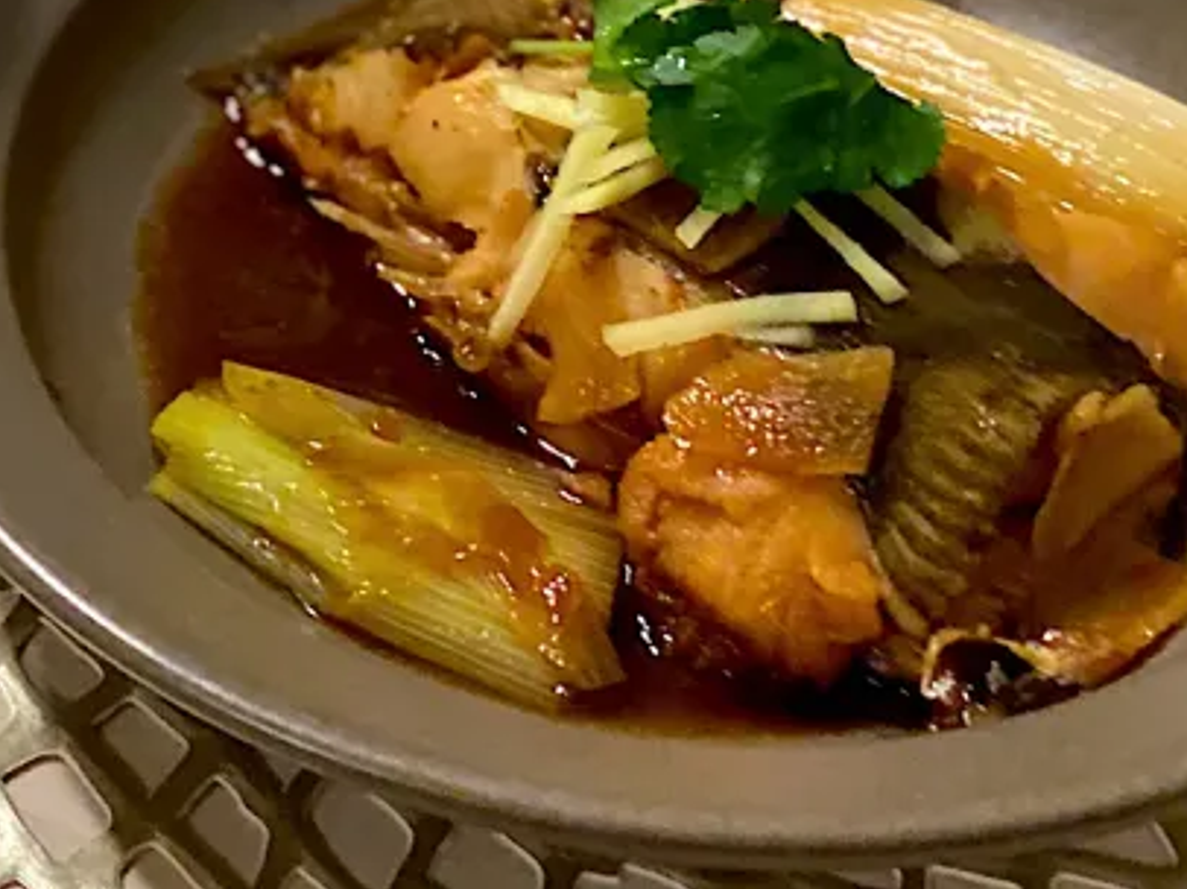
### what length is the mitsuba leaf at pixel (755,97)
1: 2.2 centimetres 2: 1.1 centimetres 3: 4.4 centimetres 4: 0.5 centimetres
3: 4.4 centimetres

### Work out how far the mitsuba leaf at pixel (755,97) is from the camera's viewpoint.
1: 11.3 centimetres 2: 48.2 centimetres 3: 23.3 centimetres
2: 48.2 centimetres

